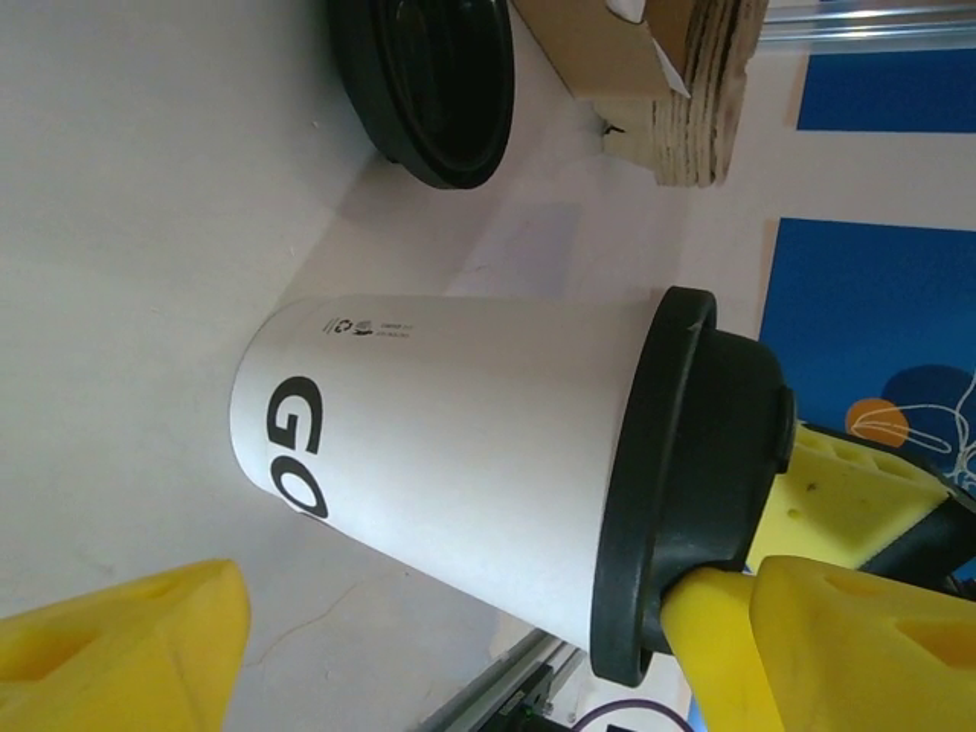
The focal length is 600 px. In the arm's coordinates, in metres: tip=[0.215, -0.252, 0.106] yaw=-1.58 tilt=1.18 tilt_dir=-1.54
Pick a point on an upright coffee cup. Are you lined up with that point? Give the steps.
Upright coffee cup: at (458, 458)
Where the gripper would land if lowered straight down: (100, 469)
Offset right in the picture: about 0.026 m
Offset up in the picture: about 0.005 m
Picture right, in the arm's axes = (cos(yaw), sin(yaw)) = (cos(-1.58), sin(-1.58)) = (-0.009, -1.000)
Picture up, in the arm's axes = (-sin(yaw), cos(yaw)) = (1.000, -0.009)
Move = offset right * picture right + offset up * picture up = 0.026 * (-0.009, -1.000) + 0.005 * (1.000, -0.009) = (0.005, -0.026) m
Goal = tip + move = (0.215, -0.252) + (0.005, -0.026) = (0.220, -0.278) m
Length of the move = sqrt(0.005^2 + (-0.026)^2) = 0.026 m
Lined up (within 0.02 m)? 0.026 >= 0.02, so no
